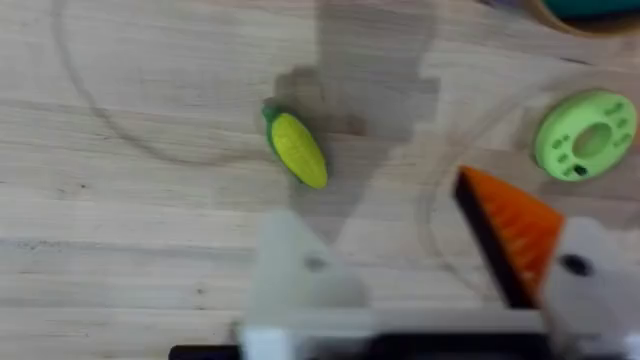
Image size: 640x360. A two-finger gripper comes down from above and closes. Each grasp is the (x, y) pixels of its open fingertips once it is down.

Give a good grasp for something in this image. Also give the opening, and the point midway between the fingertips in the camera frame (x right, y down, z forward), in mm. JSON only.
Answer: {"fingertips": [[272, 162], [321, 127]], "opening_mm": 55, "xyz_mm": [-18, -35, 326]}

